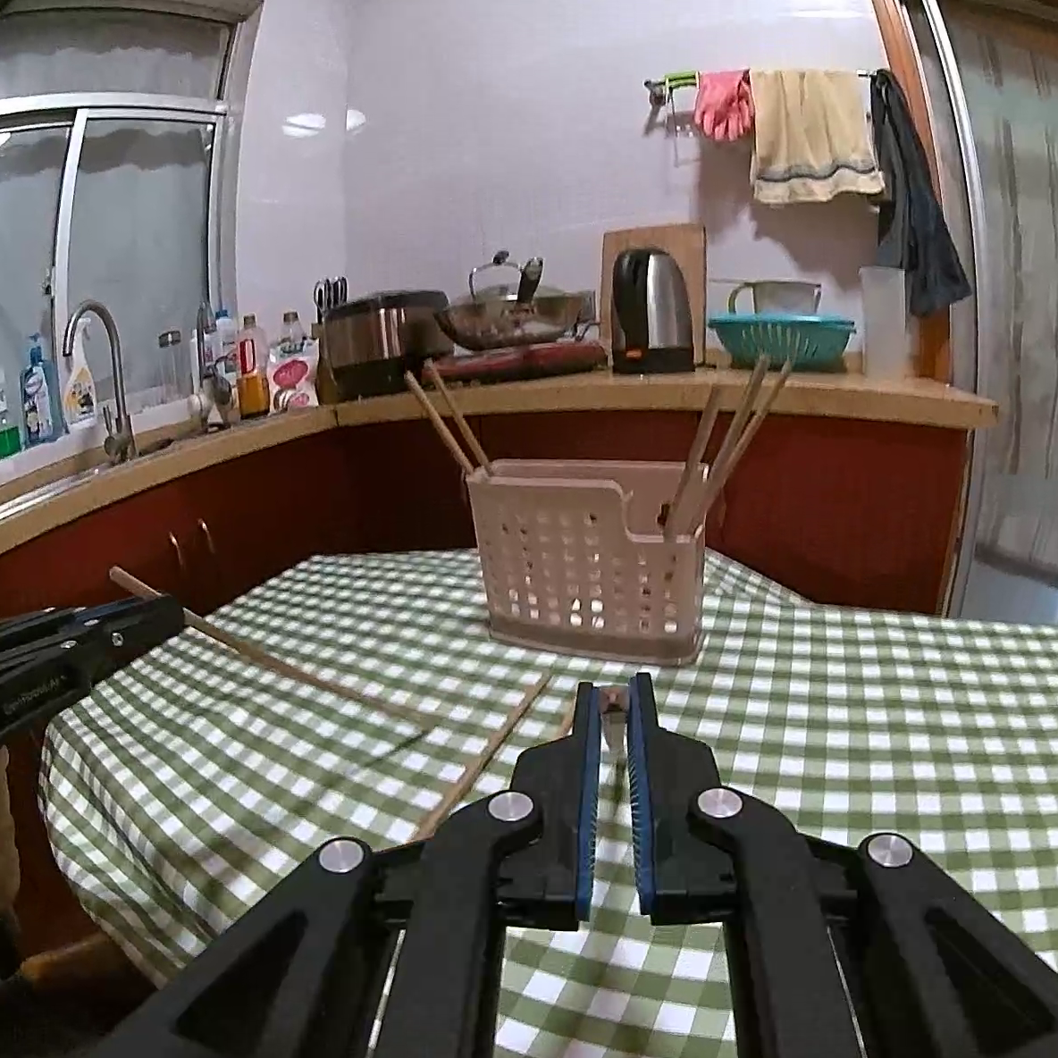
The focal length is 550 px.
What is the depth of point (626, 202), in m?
1.127
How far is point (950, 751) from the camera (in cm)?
29.1
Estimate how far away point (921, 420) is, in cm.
59.1
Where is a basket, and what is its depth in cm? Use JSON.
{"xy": [817, 341], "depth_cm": 87.3}
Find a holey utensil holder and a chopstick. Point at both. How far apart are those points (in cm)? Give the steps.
Holey utensil holder: pixel (578, 563), depth ≈ 40.7 cm
Chopstick: pixel (474, 442), depth ≈ 39.8 cm
Difference across the image ≈ 12.0 cm
Depth difference = 40.7 - 39.8 = 0.9 cm
Total distance = sqrt(difference across the image^2 + depth difference^2) = sqrt(12.0^2 + 0.9^2) = 12.0 cm
